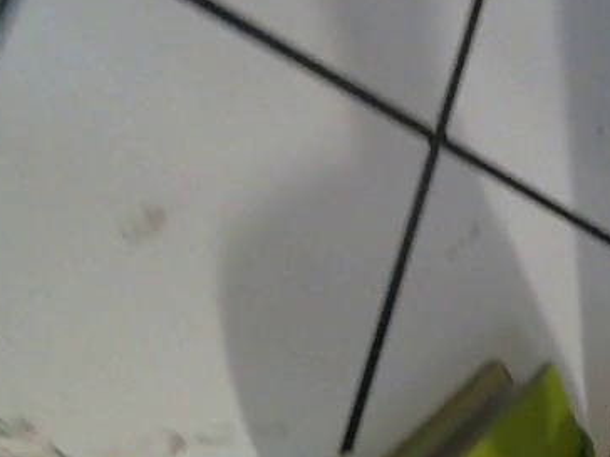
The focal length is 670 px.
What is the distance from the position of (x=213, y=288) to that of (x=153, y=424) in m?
0.030

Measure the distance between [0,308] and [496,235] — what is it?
122 mm

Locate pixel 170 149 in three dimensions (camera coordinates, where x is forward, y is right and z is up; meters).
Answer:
(0.140, -0.027, 0.016)

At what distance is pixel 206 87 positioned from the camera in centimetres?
14.5

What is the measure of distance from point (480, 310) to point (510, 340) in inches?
0.57

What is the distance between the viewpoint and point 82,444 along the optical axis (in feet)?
0.425

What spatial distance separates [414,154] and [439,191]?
0.012 metres

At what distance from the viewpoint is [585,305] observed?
197mm

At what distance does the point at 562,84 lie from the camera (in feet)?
0.641

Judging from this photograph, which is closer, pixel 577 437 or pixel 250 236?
pixel 250 236

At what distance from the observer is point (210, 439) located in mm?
141

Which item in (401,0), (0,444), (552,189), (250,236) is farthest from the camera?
(552,189)

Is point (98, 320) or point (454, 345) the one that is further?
point (454, 345)

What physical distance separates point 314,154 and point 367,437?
6.9 centimetres

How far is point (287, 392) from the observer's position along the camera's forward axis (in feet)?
0.491

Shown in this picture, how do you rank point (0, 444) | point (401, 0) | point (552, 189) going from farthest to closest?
point (552, 189) > point (401, 0) > point (0, 444)

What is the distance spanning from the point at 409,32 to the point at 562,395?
0.103m

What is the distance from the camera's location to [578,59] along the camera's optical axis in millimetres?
199

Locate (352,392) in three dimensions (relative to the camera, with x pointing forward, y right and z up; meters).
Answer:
(0.157, 0.012, -0.039)

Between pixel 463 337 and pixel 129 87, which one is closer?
pixel 129 87

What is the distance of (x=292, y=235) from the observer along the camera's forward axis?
0.152 meters

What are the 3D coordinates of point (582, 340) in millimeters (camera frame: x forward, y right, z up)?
(195, 85, -35)

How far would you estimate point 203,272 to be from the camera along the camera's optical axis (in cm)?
14.2
